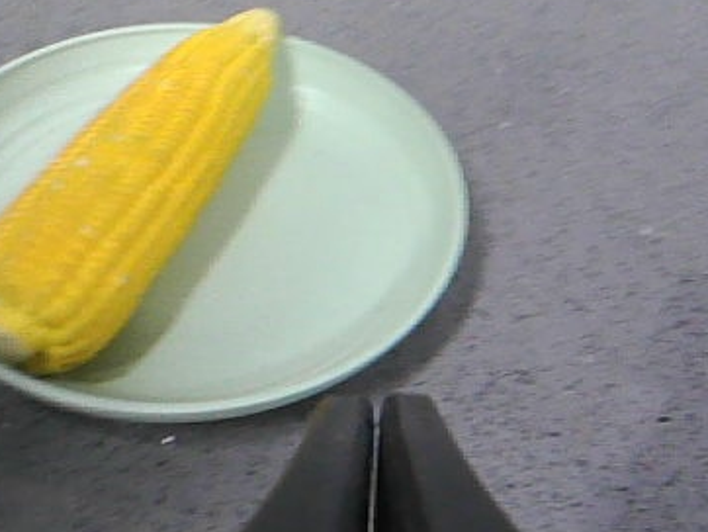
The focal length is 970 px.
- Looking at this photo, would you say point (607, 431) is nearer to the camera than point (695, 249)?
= Yes.
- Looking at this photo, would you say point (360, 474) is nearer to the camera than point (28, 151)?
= Yes.
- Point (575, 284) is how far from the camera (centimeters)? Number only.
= 34.3
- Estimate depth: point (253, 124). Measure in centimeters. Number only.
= 36.4
